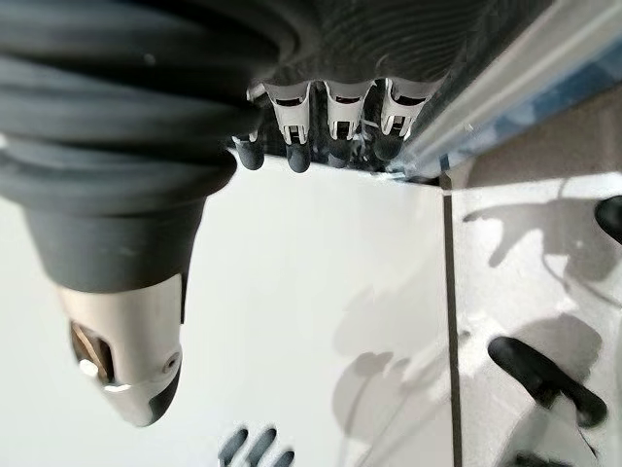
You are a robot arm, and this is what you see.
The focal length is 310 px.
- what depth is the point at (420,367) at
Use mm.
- 588 mm
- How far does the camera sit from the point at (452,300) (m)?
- 0.633 m
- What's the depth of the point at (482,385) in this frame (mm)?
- 607 mm
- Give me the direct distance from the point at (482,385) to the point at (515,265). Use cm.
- 24.3 cm
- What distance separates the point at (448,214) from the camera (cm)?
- 64.2 cm
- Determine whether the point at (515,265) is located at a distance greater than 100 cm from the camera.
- no
